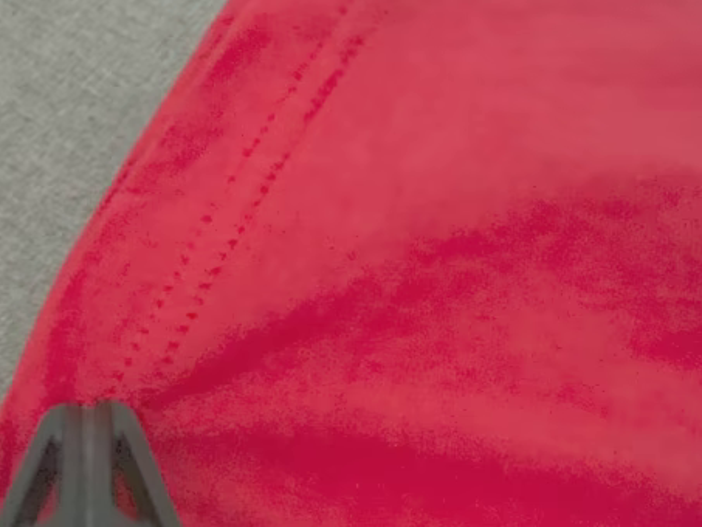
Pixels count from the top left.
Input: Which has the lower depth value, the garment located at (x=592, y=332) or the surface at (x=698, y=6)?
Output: the garment located at (x=592, y=332)
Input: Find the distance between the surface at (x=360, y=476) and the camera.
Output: around 11.8 centimeters
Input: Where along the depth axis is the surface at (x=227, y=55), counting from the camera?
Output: around 15.6 centimeters
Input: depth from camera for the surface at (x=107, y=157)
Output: around 14.7 centimeters
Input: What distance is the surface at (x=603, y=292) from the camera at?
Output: around 14.2 centimeters
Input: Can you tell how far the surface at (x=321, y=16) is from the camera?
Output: around 16.6 centimeters
